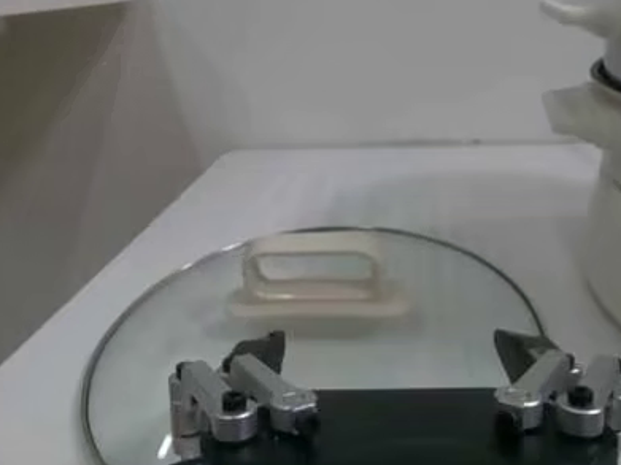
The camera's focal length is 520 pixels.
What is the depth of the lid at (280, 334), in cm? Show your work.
Actual size: about 28.4 cm
Edge pixels: (84, 381), (511, 281)
Size in pixels = sqrt((511 - 84)^2 + (381 - 281)^2) = 439 px
Depth = focal length * actual size / size in pixels = 520 * 28.4 / 439 = 33.6 cm
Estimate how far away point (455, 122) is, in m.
0.66
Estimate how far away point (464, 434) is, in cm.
14.8
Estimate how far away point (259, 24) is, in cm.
63.1
